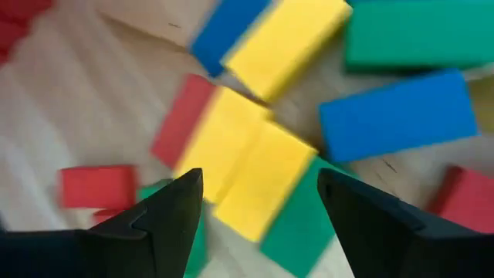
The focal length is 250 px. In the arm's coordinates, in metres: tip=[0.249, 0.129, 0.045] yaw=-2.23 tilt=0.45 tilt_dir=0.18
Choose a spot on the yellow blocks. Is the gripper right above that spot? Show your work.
Yellow blocks: pixel (243, 167)
Spot straight below the gripper: (280, 173)
Offset right in the picture ≈ -0.020 m
Offset up in the picture ≈ 0.002 m
Picture right, in the arm's axes = (cos(yaw), sin(yaw)) = (cos(-2.23), sin(-2.23)) = (-0.612, -0.790)
Picture up, in the arm's axes = (-sin(yaw), cos(yaw)) = (0.790, -0.612)
Move = offset right × picture right + offset up × picture up = -0.020 × (-0.612, -0.790) + 0.002 × (0.790, -0.612) = (0.014, 0.015) m
Target = tip + move = (0.249, 0.129) + (0.014, 0.015) = (0.263, 0.144) m
Length of the move = √(0.014² + 0.015²) = 0.021 m
Lined up (within 0.02 m)? 0.021 ≥ 0.02, so no
